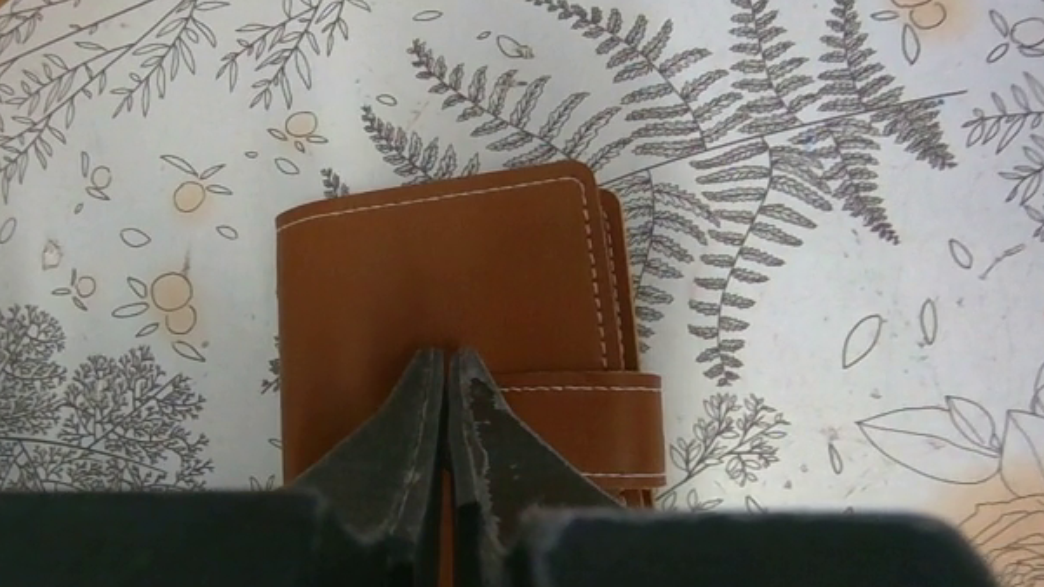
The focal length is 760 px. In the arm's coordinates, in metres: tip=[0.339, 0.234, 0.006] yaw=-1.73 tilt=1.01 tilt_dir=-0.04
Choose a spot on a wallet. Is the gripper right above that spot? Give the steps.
Wallet: at (477, 260)
Going straight down, the gripper lands at: (463, 369)
Gap right in the image ≈ 0.006 m
Gap up in the image ≈ 0.021 m
Image right, in the arm's axes = (cos(yaw), sin(yaw)) = (cos(-1.73), sin(-1.73)) = (-0.159, -0.987)
Image up, in the arm's axes = (-sin(yaw), cos(yaw)) = (0.987, -0.159)
Move = gap right × image right + gap up × image up = 0.006 × (-0.159, -0.987) + 0.021 × (0.987, -0.159) = (0.020, -0.009) m
Target = tip + move = (0.339, 0.234) + (0.020, -0.009) = (0.359, 0.225) m
Distance to move = √(0.020² + (-0.009)²) = 0.022 m
Lined up (within 0.02 m)? 0.022 ≥ 0.02, so no
